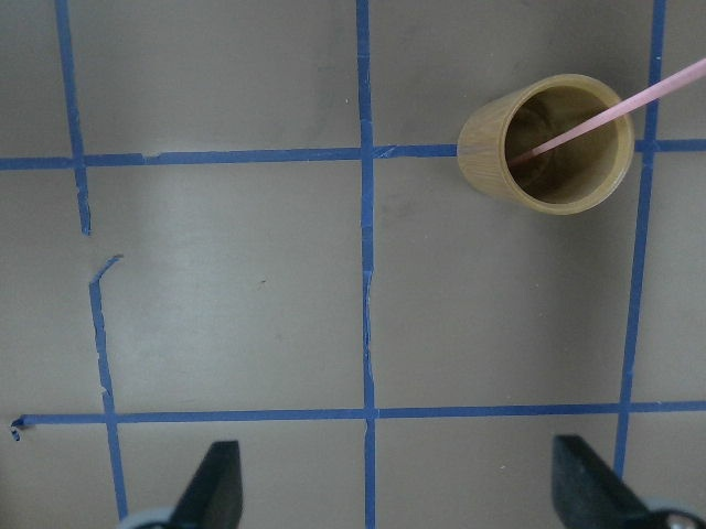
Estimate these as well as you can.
depth at the cup	37.8cm
width of the cup in scene	8.3cm
